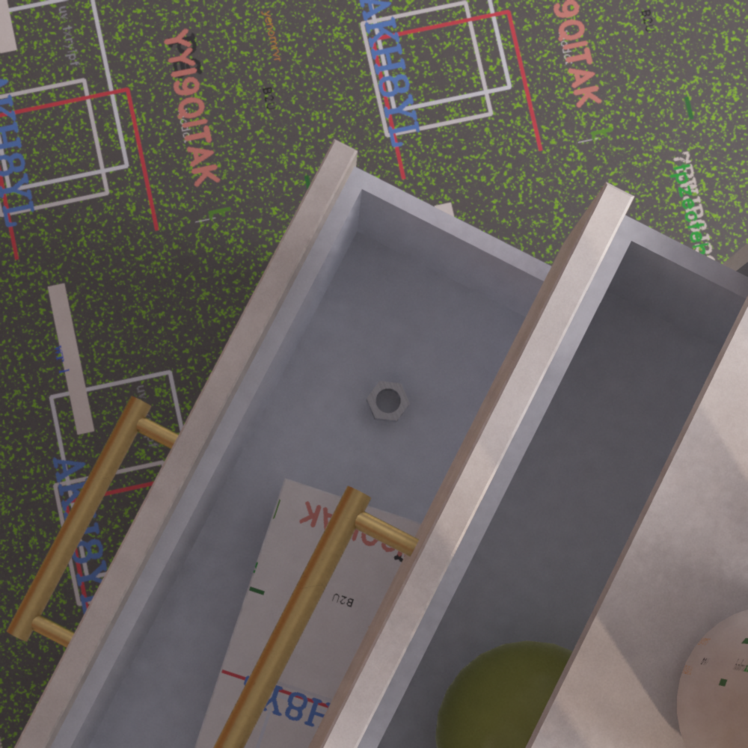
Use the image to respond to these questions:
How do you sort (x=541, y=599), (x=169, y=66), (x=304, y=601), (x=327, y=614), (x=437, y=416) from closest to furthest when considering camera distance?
1. (x=304, y=601)
2. (x=541, y=599)
3. (x=327, y=614)
4. (x=437, y=416)
5. (x=169, y=66)

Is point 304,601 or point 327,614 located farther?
point 327,614

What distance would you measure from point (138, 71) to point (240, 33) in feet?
0.218

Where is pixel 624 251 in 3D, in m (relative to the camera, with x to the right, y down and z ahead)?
(0.097, -0.048, 0.756)

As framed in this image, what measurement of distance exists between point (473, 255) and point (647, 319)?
0.105m

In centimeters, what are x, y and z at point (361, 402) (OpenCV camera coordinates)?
(-0.6, 1.4, 100.1)

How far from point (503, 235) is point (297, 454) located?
0.831 ft

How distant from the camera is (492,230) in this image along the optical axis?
1.182 meters

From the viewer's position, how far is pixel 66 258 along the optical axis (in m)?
1.172

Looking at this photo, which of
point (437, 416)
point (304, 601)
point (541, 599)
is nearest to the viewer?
point (304, 601)

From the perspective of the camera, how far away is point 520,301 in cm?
97.8

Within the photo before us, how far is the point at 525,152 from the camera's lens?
1189 mm

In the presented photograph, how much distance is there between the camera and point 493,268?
3.064 ft

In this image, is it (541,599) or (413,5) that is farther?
(413,5)

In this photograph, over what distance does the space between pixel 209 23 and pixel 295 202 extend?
0.123m

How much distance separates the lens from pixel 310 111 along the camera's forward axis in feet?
3.896

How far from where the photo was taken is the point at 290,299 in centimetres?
90.0

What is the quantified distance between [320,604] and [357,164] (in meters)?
0.355

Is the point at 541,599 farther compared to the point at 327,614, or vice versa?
the point at 327,614

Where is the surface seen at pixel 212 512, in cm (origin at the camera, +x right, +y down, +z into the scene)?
(-8.2, 7.0, 99.2)

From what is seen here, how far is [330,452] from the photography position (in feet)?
3.272

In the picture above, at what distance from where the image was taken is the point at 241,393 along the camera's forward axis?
2.935ft

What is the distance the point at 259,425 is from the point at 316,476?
39 millimetres
